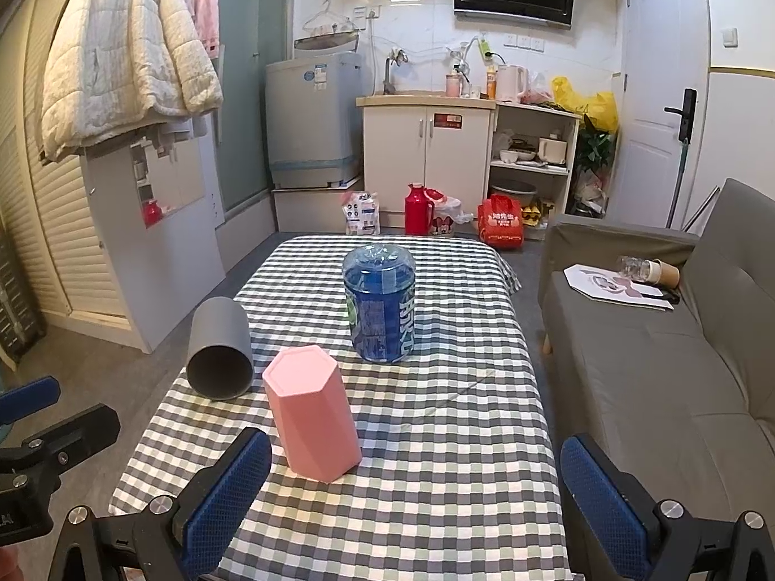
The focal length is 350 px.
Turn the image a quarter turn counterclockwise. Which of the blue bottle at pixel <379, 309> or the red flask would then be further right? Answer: The blue bottle
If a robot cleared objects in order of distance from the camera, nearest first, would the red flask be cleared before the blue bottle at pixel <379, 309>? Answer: No
